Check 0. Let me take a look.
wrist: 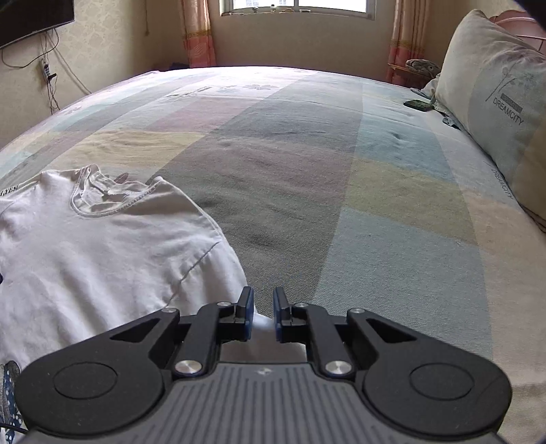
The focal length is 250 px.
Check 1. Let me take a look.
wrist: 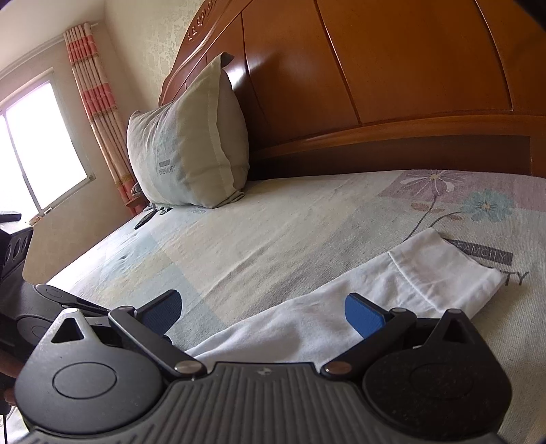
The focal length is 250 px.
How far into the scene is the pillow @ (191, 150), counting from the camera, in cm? 56.0 cm
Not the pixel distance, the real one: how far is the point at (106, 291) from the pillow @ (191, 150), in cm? 36.6 cm
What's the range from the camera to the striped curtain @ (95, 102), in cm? 174.2 cm
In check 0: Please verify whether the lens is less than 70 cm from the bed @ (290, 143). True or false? true
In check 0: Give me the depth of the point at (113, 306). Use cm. 17.4 cm
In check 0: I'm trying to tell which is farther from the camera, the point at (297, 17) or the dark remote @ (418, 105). the point at (297, 17)
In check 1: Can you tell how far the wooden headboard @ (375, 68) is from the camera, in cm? 29.6 cm
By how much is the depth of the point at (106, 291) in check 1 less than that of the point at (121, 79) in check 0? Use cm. 136.3 cm
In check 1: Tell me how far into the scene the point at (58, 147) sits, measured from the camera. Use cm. 181.4 cm
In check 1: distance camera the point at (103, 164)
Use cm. 202.6 cm
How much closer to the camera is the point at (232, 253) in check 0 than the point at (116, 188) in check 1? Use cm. 190.4 cm
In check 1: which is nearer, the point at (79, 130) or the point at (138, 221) the point at (138, 221)
